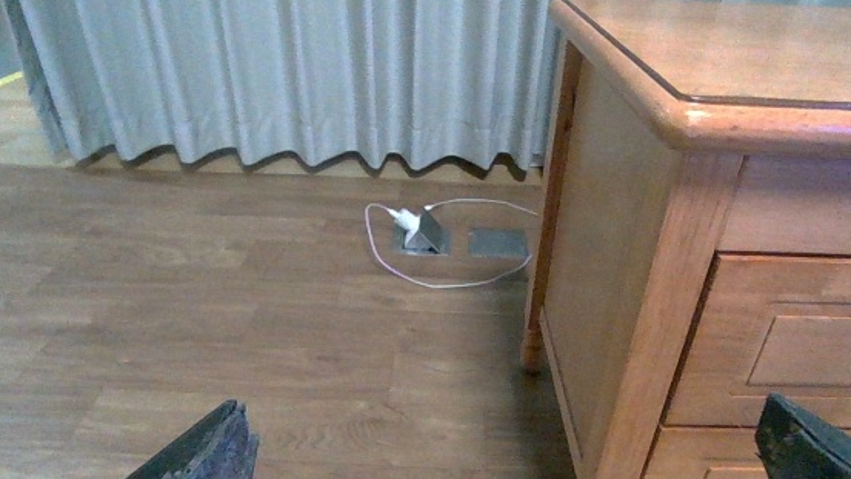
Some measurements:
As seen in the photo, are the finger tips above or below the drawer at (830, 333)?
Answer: Below.
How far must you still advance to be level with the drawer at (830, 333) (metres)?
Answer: Roughly 0.275 m.
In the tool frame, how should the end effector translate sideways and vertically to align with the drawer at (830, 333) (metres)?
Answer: Right 0.261 m, down 0.162 m.
